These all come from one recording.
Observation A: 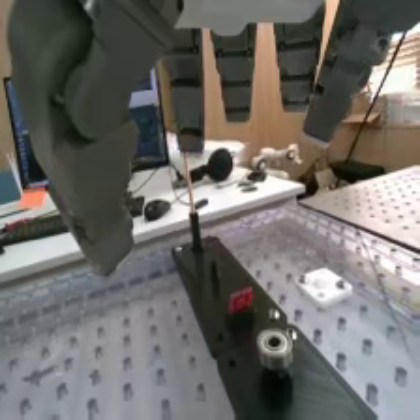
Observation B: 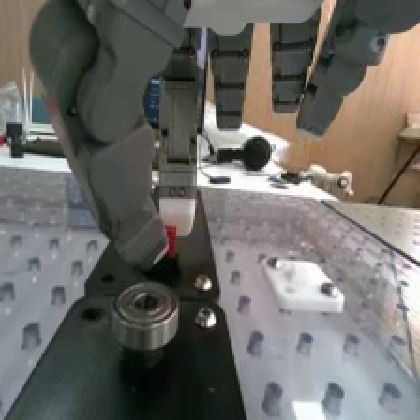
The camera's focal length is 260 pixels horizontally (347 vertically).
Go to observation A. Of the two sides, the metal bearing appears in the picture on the right.
